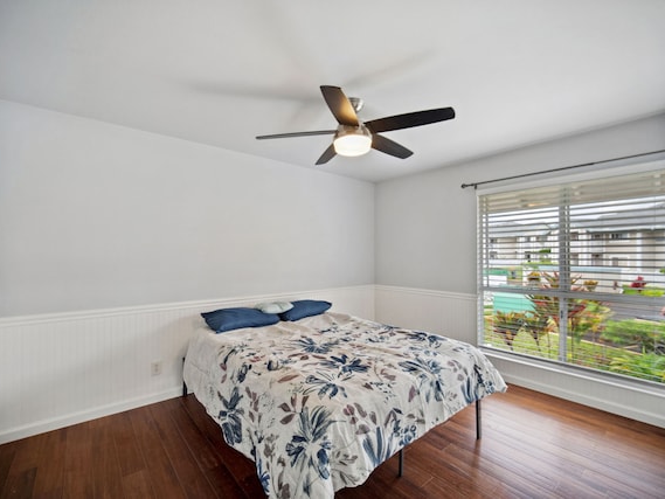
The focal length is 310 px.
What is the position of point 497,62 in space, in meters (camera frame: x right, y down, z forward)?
(0.98, -1.11, 1.84)

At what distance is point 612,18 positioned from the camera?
1.53m

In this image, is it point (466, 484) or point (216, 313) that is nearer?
point (466, 484)

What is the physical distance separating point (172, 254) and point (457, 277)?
3.18m

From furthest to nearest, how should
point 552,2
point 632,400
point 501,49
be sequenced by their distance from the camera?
point 632,400, point 501,49, point 552,2

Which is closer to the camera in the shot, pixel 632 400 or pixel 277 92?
pixel 277 92

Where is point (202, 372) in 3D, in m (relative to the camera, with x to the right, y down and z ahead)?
(-1.03, 0.97, 2.42)

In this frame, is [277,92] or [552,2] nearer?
[552,2]

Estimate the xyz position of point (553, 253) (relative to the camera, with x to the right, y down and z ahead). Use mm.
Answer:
(2164, 34, 3053)

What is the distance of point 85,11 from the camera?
1434 mm

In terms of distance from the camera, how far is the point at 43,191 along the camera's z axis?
92.0 inches

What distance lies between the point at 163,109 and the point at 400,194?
3.06 metres

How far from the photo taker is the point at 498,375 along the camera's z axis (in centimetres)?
235

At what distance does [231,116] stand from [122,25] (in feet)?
3.27

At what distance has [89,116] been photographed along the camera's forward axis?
8.12ft

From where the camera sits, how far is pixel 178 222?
2944 mm

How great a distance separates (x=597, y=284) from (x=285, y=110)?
123 inches

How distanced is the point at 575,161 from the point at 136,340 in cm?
434

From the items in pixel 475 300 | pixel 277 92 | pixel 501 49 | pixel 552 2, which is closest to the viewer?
pixel 552 2

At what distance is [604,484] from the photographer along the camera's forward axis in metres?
1.84

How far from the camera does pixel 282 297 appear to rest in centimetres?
369

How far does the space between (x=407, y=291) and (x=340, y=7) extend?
3466 millimetres

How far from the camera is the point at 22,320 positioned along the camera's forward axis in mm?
2237
